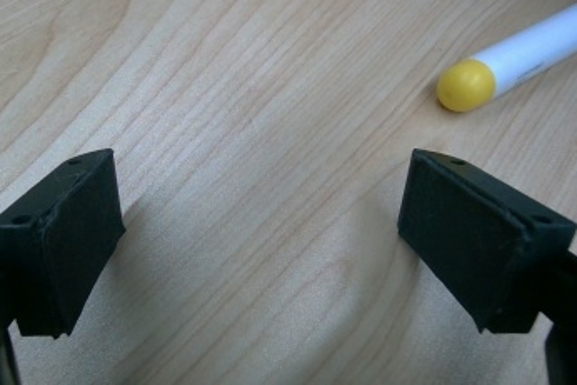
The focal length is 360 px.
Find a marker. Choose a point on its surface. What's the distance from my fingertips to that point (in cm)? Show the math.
Where the fingertips would meet: at (254, 169), depth ≈ 10.8 cm
Marker: at (481, 79), depth ≈ 10.6 cm
Ahead = object depth − fingertip depth = 10.6 − 10.8 = -0.2 cm
Right of the fingertips ≈ 6.7 cm
Down from the fingertips ≈ -2.7 cm
Straight-line distance = √(ahead² + right² + down²) = √((-0.2)² + 6.7² + (-2.7)²) = 7.2 cm
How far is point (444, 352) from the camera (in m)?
0.089
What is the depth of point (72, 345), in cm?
8.9
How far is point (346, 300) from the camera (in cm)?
9.4
